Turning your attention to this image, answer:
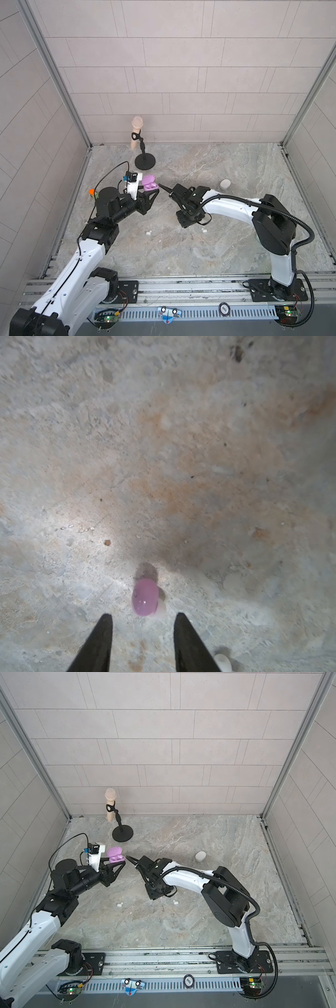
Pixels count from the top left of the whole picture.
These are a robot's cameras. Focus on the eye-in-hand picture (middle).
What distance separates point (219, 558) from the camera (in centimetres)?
11.6

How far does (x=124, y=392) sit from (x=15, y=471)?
0.238ft

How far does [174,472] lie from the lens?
0.104m

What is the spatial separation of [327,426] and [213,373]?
0.193ft

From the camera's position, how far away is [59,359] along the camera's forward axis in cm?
8.8

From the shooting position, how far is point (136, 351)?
0.091m

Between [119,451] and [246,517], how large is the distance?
7.8cm

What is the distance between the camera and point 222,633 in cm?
12.9

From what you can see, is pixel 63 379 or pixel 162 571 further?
pixel 162 571

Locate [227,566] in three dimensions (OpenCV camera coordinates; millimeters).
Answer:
(34, 36, 118)

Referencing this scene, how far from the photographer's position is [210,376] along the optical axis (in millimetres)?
96

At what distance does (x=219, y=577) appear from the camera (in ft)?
0.391

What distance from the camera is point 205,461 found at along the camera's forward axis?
0.104 metres

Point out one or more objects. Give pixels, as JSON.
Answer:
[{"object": "loose lilac earbud", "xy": [144, 601]}]

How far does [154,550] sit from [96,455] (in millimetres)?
61

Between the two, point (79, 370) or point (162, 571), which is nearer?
point (79, 370)

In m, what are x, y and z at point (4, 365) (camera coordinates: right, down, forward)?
(-0.081, -0.064, 0.086)
